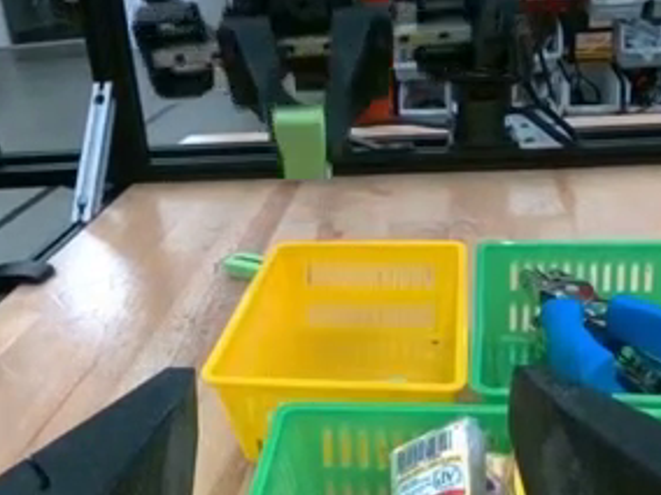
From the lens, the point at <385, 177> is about 752 millimetres away.
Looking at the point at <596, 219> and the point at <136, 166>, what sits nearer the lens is the point at <596, 219>.
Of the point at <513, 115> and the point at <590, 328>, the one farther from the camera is the point at <513, 115>.
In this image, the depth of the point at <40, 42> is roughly 4660 millimetres.
